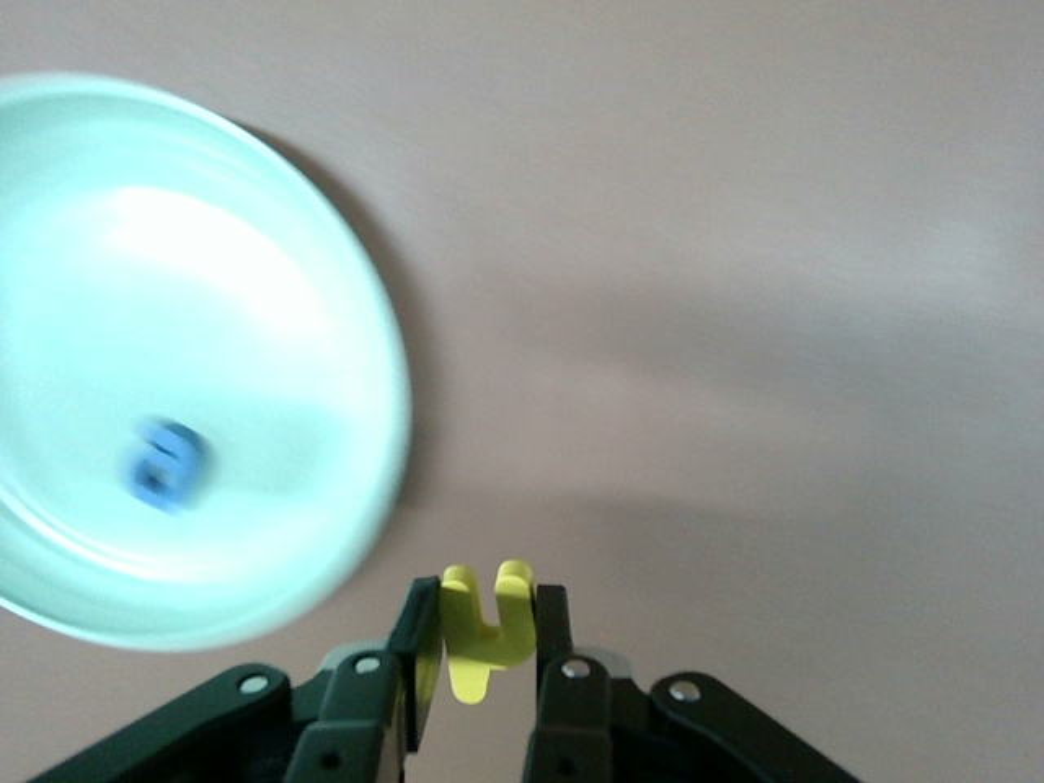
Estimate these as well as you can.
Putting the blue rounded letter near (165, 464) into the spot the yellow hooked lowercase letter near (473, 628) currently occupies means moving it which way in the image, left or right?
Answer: right
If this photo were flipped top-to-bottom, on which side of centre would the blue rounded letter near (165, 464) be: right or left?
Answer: left
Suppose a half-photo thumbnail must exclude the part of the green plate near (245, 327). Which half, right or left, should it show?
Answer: right
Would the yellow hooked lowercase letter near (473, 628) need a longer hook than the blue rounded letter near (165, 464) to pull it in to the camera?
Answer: no
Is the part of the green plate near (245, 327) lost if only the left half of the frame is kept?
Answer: no
